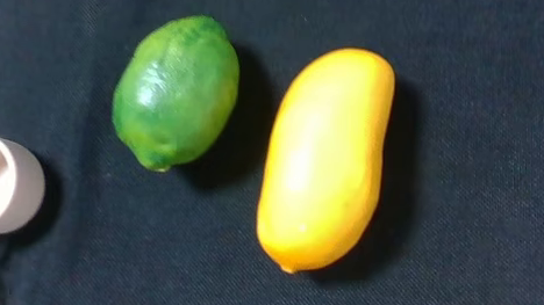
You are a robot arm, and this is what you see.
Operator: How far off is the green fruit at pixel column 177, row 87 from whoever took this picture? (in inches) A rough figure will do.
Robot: 14 inches
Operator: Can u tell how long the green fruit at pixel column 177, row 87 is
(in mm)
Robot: 87 millimetres
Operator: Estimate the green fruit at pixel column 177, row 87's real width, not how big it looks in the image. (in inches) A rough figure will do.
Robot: 2 inches
